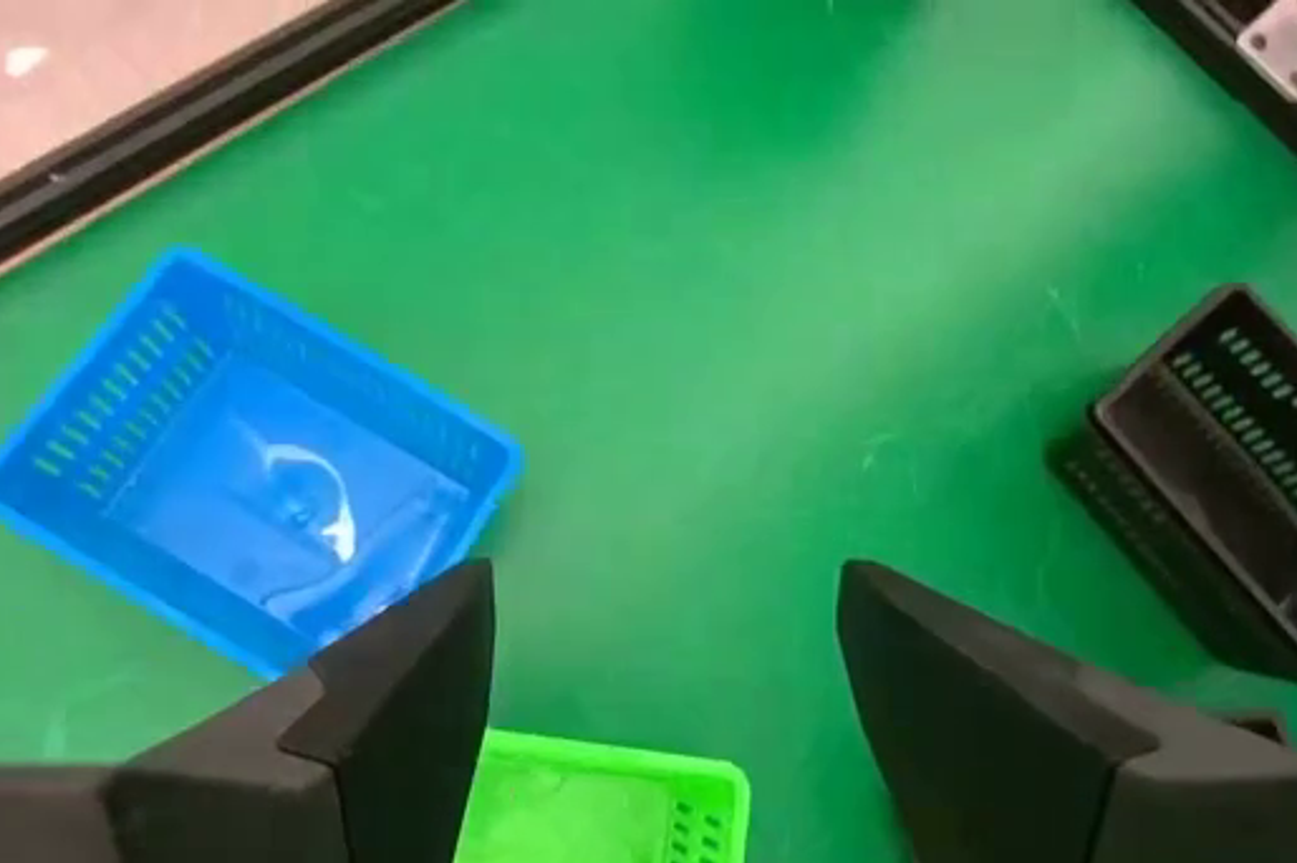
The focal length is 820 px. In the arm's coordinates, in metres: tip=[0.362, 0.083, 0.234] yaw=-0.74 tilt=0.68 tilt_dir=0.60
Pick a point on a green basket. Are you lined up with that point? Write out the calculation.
Green basket: pixel (604, 828)
Going straight down, the gripper lands at: (519, 685)
Offset right in the image ≈ 0.034 m
Offset up in the image ≈ -0.054 m
Image right, in the arm's axes = (cos(yaw), sin(yaw)) = (cos(-0.74), sin(-0.74)) = (0.738, -0.674)
Image up, in the arm's axes = (-sin(yaw), cos(yaw)) = (0.674, 0.738)
Move = offset right × image right + offset up × image up = 0.034 × (0.738, -0.674) + (-0.054) × (0.674, 0.738) = (-0.011, -0.063) m
New position = tip + move = (0.362, 0.083) + (-0.011, -0.063) = (0.351, 0.020) m
Length of the move = √((-0.011)² + (-0.063)²) = 0.064 m
Lined up (within 0.02 m)? 0.064 ≥ 0.02, so no
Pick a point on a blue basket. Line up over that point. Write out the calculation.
Blue basket: pixel (240, 468)
Going straight down, the gripper lands at: (519, 685)
Offset right in the image ≈ -0.117 m
Offset up in the image ≈ 0.085 m
Image right, in the arm's axes = (cos(yaw), sin(yaw)) = (cos(-0.74), sin(-0.74)) = (0.738, -0.674)
Image up, in the arm's axes = (-sin(yaw), cos(yaw)) = (0.674, 0.738)
Move = offset right × image right + offset up × image up = -0.117 × (0.738, -0.674) + 0.085 × (0.674, 0.738) = (-0.029, 0.142) m
New position = tip + move = (0.362, 0.083) + (-0.029, 0.142) = (0.333, 0.225) m
Length of the move = √((-0.029)² + 0.142²) = 0.145 m
Lined up to begin with (within 0.02 m)? 0.145 ≥ 0.02, so no
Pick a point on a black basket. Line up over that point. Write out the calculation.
Black basket: pixel (1227, 463)
Going straight down, the gripper lands at: (519, 685)
Offset right in the image ≈ 0.344 m
Offset up in the image ≈ 0.105 m
Image right, in the arm's axes = (cos(yaw), sin(yaw)) = (cos(-0.74), sin(-0.74)) = (0.738, -0.674)
Image up, in the arm's axes = (-sin(yaw), cos(yaw)) = (0.674, 0.738)
Move = offset right × image right + offset up × image up = 0.344 × (0.738, -0.674) + 0.105 × (0.674, 0.738) = (0.325, -0.154) m
New position = tip + move = (0.362, 0.083) + (0.325, -0.154) = (0.687, -0.071) m
Length of the move = √(0.325² + (-0.154)²) = 0.360 m
Lined up to begin with (within 0.02 m)? 0.360 ≥ 0.02, so no
